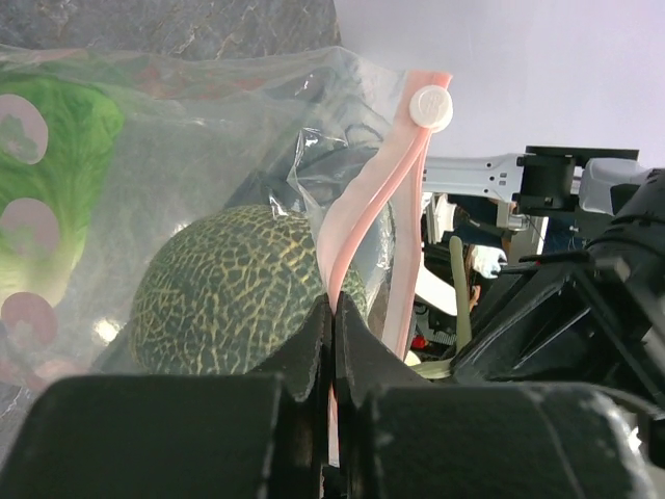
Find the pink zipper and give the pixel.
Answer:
(360, 208)

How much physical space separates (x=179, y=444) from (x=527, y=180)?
568 mm

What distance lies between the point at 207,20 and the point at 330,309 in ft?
1.480

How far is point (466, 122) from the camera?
2.707 feet

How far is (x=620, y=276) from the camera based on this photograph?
202mm

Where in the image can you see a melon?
(234,296)

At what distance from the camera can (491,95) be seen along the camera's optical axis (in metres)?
0.759

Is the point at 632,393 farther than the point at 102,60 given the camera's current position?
No

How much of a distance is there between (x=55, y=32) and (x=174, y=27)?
12.6 centimetres

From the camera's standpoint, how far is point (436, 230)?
5.318ft

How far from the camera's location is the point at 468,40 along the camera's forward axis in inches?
27.64

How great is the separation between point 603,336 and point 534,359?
0.128 ft

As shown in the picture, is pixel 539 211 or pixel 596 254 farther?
pixel 539 211

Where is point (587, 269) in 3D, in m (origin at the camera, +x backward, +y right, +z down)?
(-0.208, 0.128, 0.010)

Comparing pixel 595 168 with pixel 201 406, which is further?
pixel 595 168

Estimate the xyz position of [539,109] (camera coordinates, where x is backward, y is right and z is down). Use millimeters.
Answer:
(-746, 372, -261)

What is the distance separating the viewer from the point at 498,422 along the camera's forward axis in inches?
1.25

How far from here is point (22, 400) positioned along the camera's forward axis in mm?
330

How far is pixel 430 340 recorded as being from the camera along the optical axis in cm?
454.7
